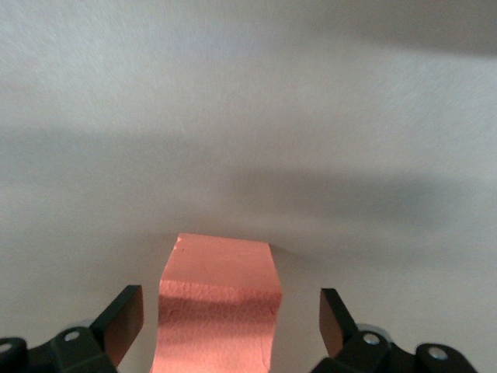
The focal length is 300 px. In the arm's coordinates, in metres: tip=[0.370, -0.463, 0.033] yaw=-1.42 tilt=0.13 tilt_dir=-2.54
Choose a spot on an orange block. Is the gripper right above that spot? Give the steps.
Orange block: at (220, 306)
Spot straight below the gripper: (232, 303)
Error right in the picture ≈ -0.004 m
Error up in the picture ≈ 0.011 m
Picture right, in the arm's axes = (cos(yaw), sin(yaw)) = (cos(-1.42), sin(-1.42)) = (0.150, -0.989)
Picture up, in the arm's axes = (-sin(yaw), cos(yaw)) = (0.989, 0.150)
Move = error right × picture right + error up × picture up = -0.004 × (0.150, -0.989) + 0.011 × (0.989, 0.150) = (0.010, 0.006) m
New position = tip + move = (0.370, -0.463) + (0.010, 0.006) = (0.380, -0.457) m
Length of the move = √(0.010² + 0.006²) = 0.012 m
Lined up (within 0.02 m)? 0.012 < 0.02, so yes
